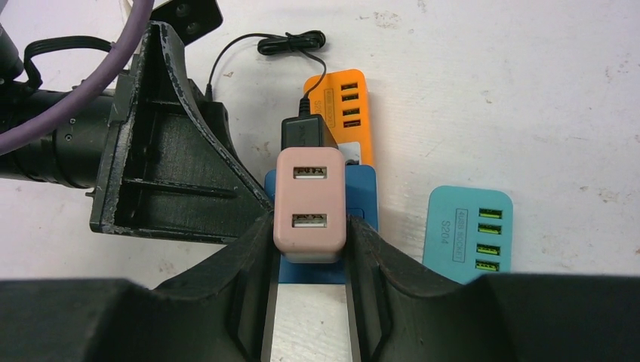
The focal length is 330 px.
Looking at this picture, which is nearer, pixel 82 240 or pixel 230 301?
pixel 230 301

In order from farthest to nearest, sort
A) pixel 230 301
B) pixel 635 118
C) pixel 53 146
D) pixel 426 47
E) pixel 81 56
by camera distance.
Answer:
pixel 81 56 > pixel 426 47 > pixel 635 118 > pixel 53 146 > pixel 230 301

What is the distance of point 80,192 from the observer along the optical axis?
345 mm

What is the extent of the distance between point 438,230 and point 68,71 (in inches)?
18.72

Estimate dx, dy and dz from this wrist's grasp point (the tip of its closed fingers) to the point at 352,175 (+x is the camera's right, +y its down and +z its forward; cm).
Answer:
(2.1, -2.1, 2.0)

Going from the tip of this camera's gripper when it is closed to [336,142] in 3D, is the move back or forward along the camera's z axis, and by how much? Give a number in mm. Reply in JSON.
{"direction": "forward", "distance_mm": 90}

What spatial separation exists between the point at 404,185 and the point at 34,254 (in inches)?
15.03

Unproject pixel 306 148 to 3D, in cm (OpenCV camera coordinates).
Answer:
(-0.4, -1.2, 12.4)

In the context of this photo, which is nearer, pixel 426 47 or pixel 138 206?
pixel 138 206

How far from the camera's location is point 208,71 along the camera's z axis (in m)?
0.340

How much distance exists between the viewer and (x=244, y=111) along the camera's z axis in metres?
0.312

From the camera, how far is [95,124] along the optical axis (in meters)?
0.175

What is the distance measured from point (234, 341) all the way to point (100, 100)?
17.0cm

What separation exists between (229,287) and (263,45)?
0.943 feet

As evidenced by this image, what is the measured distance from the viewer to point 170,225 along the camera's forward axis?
15.4 centimetres

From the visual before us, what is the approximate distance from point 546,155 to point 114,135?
26.3cm

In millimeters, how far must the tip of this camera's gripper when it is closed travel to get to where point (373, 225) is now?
33

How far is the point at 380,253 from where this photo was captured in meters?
0.095

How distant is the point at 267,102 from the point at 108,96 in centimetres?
14.5

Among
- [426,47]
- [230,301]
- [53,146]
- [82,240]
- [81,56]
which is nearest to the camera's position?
[230,301]

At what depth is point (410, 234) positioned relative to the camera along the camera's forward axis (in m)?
0.237

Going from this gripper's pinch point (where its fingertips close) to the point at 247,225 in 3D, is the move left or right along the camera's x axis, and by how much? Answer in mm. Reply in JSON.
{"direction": "left", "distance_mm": 30}

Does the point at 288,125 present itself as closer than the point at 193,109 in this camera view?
No

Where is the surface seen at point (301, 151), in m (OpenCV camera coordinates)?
(-0.006, -0.011, 0.124)

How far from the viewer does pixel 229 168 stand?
161mm

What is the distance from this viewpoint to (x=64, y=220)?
34.0 centimetres

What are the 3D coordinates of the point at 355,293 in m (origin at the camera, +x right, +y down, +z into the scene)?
(0.013, 0.040, 0.114)
